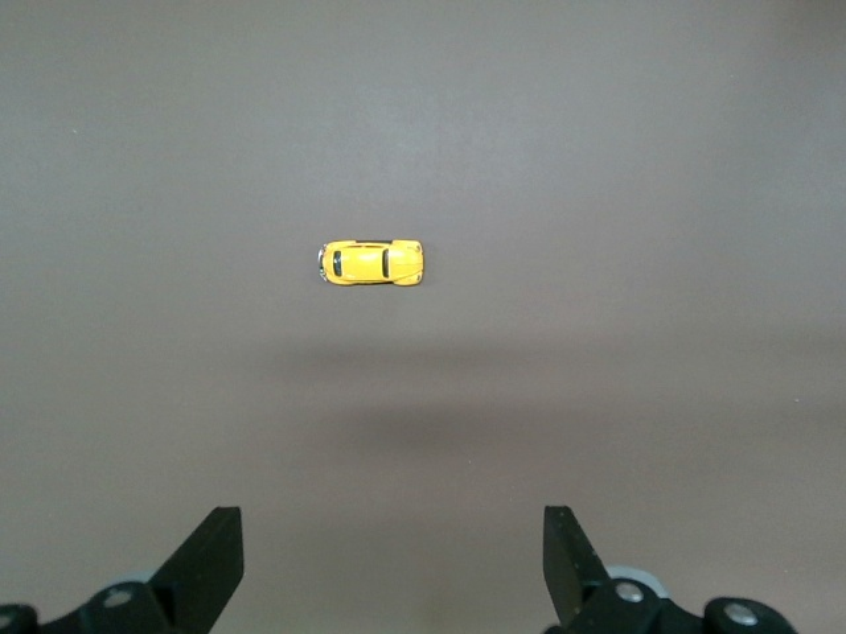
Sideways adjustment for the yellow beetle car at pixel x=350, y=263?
Left by 6.8 centimeters.

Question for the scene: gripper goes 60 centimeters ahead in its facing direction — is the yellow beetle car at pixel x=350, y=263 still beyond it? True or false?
False.

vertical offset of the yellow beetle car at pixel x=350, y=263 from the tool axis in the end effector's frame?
Up by 9.1 centimeters.

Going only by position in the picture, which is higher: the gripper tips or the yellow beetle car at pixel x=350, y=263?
The yellow beetle car at pixel x=350, y=263.

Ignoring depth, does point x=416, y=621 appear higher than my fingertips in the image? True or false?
False.

